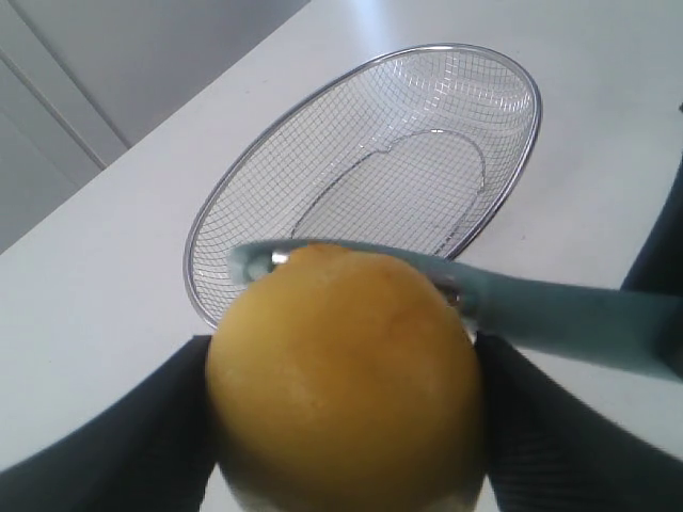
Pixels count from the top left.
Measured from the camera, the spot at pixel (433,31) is 57.9 centimeters away.
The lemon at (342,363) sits 8.9 centimeters from the camera.
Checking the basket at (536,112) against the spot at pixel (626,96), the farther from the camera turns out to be the spot at pixel (626,96).
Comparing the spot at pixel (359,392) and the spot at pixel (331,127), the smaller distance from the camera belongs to the spot at pixel (359,392).
